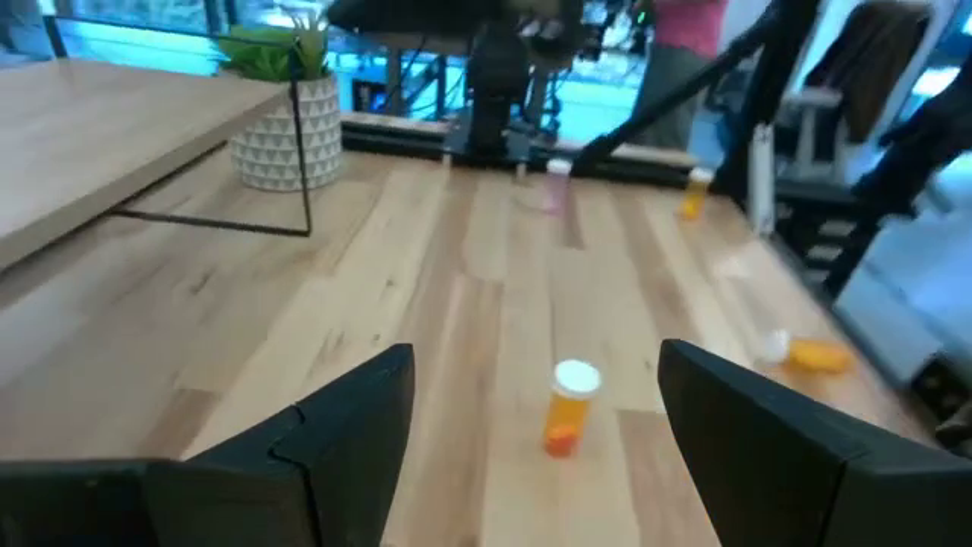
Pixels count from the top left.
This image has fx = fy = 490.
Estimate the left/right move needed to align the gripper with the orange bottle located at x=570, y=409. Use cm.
right: 3.5
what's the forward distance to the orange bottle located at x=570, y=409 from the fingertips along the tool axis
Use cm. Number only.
14.7
